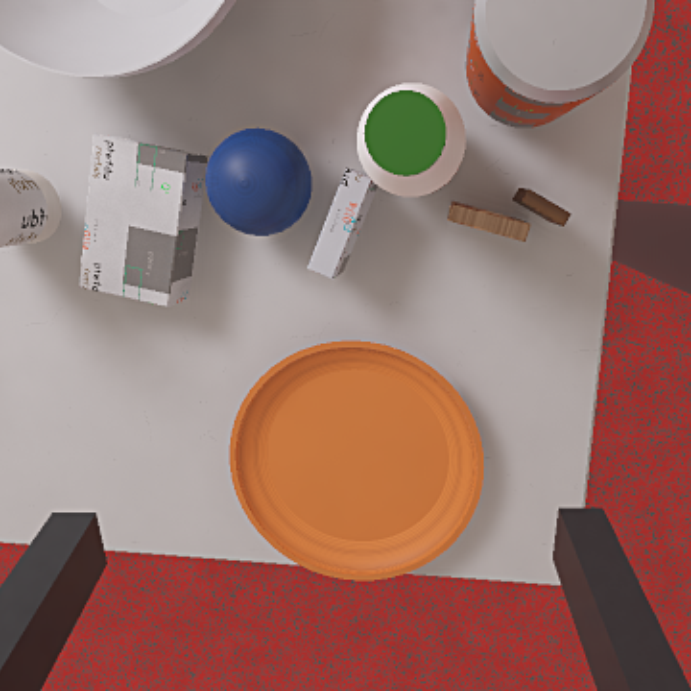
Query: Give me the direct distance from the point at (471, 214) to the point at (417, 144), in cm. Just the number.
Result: 10
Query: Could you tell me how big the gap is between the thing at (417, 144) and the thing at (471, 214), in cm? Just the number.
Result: 1
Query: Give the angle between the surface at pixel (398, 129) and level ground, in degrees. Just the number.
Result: 0
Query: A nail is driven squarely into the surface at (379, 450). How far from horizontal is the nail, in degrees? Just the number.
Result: 90
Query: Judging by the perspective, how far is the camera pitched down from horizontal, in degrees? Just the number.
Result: 74
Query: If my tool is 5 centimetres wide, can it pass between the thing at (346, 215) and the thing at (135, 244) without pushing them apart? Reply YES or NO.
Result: YES
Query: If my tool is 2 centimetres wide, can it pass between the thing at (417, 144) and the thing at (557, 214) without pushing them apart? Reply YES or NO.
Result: YES
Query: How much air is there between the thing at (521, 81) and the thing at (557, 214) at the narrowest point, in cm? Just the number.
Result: 3
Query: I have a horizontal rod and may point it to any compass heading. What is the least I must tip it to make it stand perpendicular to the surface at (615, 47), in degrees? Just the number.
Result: 90
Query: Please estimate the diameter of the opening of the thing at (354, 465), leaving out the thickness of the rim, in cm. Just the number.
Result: 15
